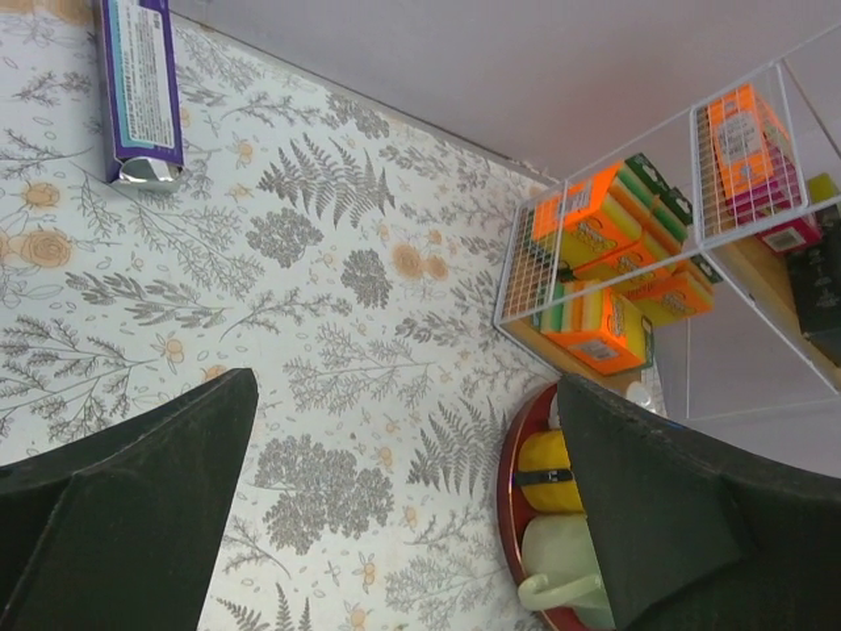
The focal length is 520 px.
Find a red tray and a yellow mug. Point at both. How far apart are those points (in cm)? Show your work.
Red tray: pixel (515, 513), depth ≈ 54.1 cm
Yellow mug: pixel (544, 479), depth ≈ 50.5 cm
Difference across the image ≈ 5.2 cm
Depth difference = 54.1 − 50.5 = 3.6 cm
Distance = √(difference across the image² + depth difference²) = √(5.2² + 3.6²) = 6.3 cm
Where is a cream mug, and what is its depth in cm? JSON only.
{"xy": [559, 555], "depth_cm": 49.0}
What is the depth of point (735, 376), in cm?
77.5
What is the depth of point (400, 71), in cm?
56.4
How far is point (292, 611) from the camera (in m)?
0.38
